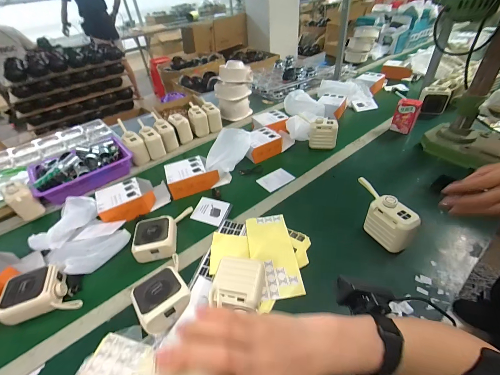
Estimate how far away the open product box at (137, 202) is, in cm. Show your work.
Edges: (97, 212), (166, 185)
True size ≈ 20.7 cm
Apparent size = √((166 - 97)² + (212 - 185)²) = 74 px
Focal length ≈ 250 px
Depth = focal length × true size / apparent size = 250 × 20.7 / 74 = 69.9 cm
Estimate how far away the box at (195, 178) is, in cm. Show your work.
Edges: (169, 191), (226, 173)
True size ≈ 18.0 cm
Apparent size = √((226 - 169)² + (191 - 173)²) = 60 px
Depth = focal length × true size / apparent size = 250 × 18.0 / 60 = 75.0 cm
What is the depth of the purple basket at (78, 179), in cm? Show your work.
Edges: (31, 191), (129, 150)
True size ≈ 33.5 cm
Apparent size = √((129 - 31)² + (191 - 150)²) = 106 px
Depth = focal length × true size / apparent size = 250 × 33.5 / 106 = 79.0 cm
